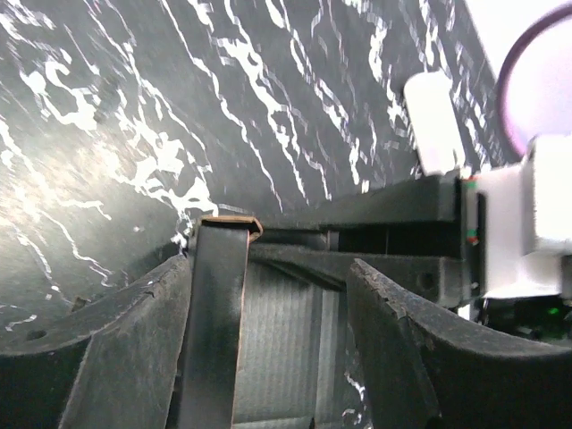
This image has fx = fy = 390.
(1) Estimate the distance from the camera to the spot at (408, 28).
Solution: 44.1 centimeters.
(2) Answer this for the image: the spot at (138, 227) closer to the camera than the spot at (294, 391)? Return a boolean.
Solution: True
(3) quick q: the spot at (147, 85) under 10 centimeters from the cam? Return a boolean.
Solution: False
